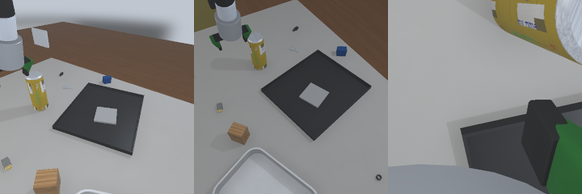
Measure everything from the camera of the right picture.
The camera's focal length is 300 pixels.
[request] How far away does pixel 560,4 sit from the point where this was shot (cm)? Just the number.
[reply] 12.9
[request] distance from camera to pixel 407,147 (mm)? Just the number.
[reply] 279
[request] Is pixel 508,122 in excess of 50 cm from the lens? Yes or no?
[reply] no
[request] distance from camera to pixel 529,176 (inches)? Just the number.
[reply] 12.1
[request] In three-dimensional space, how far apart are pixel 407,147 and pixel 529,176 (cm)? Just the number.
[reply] 11.9
